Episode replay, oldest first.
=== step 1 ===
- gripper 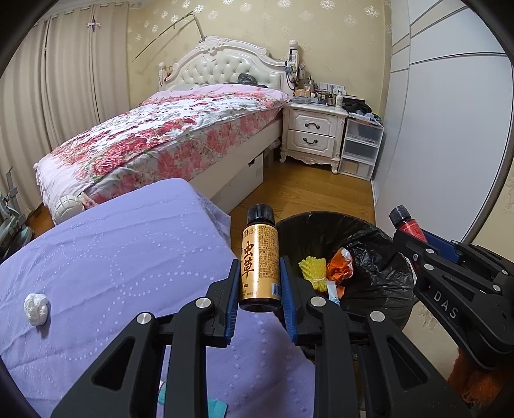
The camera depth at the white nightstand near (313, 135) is 151.2 cm.
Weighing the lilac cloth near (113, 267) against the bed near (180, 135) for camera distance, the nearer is the lilac cloth.
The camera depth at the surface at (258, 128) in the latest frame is 120.4 cm.
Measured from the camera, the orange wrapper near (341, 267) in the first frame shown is 34.9 cm away.
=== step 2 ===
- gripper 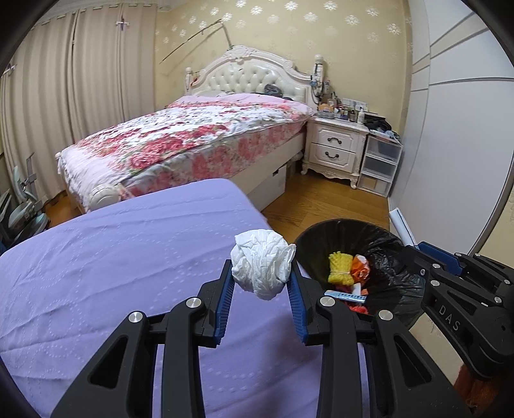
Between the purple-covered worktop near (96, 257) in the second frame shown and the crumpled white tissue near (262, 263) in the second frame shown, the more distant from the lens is the purple-covered worktop.
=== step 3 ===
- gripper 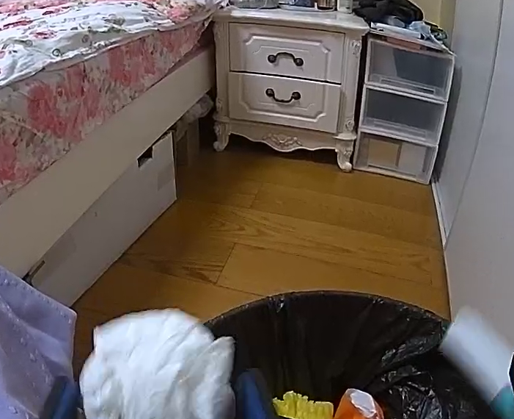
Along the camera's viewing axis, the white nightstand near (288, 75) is 156.8 cm out.
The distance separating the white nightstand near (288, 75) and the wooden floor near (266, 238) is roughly 61.9 cm.
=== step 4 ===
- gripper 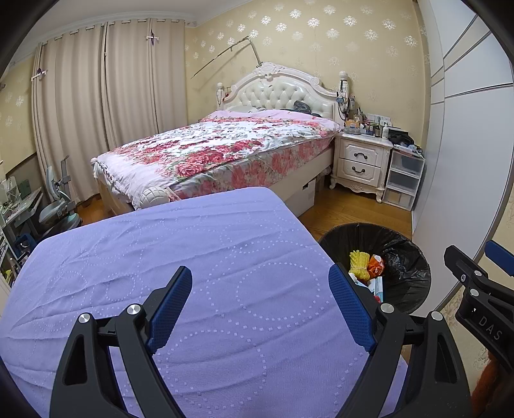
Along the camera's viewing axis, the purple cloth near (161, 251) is 29.9 cm out.
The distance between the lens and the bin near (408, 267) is 35.9 cm.
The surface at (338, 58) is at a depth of 147.5 cm.
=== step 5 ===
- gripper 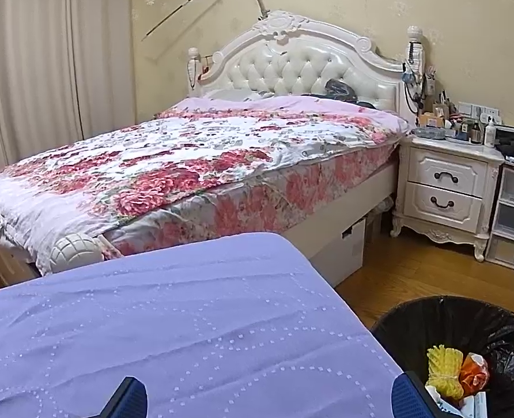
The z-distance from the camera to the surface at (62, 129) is 261.6 cm.
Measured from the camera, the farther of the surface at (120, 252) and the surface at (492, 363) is the surface at (120, 252).
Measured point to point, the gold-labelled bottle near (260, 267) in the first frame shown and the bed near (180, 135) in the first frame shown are 70.3 cm apart.
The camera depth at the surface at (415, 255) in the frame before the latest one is 34.9 cm.
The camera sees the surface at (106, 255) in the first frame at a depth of 19.3 cm.
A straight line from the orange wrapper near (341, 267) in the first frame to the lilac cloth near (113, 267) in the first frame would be 37.3 cm long.
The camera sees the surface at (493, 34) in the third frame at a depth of 101.6 cm.
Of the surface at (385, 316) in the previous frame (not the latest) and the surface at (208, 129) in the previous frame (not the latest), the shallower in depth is the surface at (385, 316) in the previous frame (not the latest).
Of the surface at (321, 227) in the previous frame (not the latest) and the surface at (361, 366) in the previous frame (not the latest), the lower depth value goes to the surface at (361, 366) in the previous frame (not the latest).
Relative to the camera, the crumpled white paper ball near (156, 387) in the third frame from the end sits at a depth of 9.5 cm.
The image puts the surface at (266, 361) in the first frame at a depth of 11.9 cm.
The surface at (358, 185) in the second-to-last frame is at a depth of 167.2 cm.
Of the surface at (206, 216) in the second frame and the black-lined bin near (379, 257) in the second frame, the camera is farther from the black-lined bin near (379, 257) in the second frame.
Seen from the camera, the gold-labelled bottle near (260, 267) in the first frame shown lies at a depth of 10.5 cm.
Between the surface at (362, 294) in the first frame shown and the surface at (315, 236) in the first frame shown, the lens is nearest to the surface at (362, 294) in the first frame shown.
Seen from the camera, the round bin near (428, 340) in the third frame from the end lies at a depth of 30.7 cm.
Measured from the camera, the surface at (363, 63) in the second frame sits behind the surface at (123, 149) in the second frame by 70.3 cm.
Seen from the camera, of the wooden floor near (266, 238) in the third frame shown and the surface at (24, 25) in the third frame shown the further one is the wooden floor near (266, 238) in the third frame shown.
